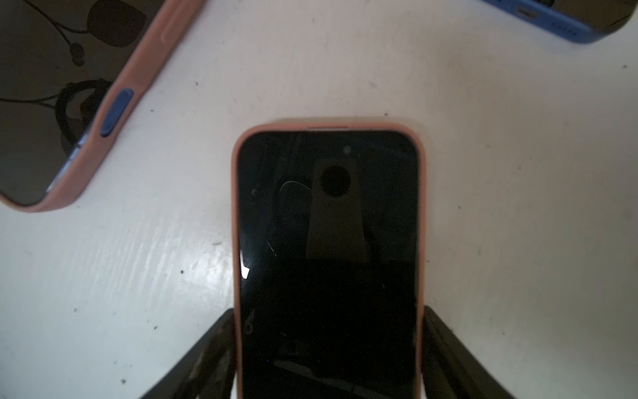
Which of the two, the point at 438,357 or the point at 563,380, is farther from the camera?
the point at 563,380

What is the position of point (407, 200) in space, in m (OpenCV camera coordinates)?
(0.031, 0.002, 0.085)

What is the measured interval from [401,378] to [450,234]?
0.187 ft

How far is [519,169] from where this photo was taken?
95 mm

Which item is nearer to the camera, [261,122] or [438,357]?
[438,357]

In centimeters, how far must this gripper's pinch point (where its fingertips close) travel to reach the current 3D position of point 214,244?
5.6

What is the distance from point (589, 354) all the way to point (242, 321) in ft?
0.493

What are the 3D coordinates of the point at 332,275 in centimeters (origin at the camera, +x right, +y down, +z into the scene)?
(0.2, 3.0, 8.7)

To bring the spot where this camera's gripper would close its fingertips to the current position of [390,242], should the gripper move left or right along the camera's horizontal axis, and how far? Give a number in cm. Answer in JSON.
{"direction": "right", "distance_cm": 2.6}

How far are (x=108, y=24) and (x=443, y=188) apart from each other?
0.144m

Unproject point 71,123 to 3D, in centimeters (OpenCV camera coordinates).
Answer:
(-9.7, -2.5, 8.5)

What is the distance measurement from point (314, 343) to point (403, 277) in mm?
42

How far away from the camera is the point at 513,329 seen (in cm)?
9.8

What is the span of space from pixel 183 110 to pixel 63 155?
0.150 feet

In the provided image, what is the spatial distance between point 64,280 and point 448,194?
16.9 cm

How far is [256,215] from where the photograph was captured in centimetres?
8.7

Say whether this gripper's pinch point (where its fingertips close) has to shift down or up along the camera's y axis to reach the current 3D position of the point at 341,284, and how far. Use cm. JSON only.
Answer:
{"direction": "up", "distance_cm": 1.8}

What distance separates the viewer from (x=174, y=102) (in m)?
0.094

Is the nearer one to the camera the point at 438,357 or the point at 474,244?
the point at 438,357

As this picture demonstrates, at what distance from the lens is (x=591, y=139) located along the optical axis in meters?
0.095

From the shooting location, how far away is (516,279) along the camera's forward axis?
9.7cm

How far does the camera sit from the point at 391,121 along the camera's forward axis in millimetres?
94

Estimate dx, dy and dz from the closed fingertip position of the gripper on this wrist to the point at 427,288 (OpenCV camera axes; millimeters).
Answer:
(44, -12, 3)

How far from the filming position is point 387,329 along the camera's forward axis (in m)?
0.087

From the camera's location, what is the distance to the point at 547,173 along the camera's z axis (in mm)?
95
